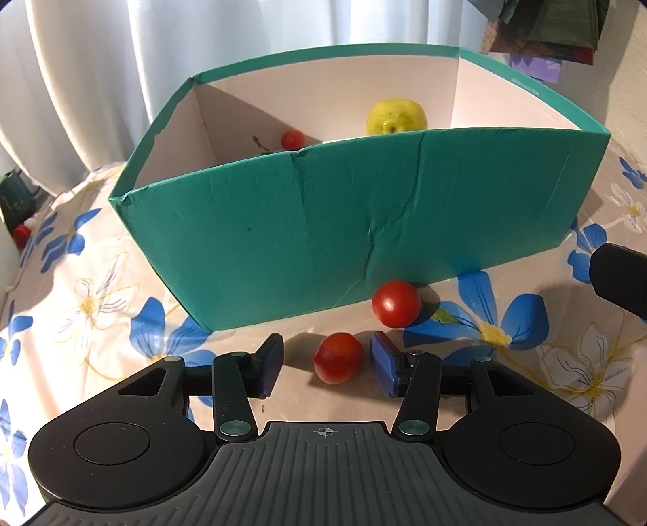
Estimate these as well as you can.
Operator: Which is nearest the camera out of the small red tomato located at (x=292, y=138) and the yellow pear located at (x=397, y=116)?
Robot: yellow pear
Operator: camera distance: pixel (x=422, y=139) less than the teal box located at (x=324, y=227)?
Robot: Yes.
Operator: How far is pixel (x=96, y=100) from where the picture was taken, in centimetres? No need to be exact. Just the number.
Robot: 30
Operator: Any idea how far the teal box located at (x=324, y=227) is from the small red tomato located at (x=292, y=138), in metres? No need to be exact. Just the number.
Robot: 0.19
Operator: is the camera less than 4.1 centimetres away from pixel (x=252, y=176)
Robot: No.
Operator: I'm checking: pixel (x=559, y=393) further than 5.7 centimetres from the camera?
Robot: Yes.
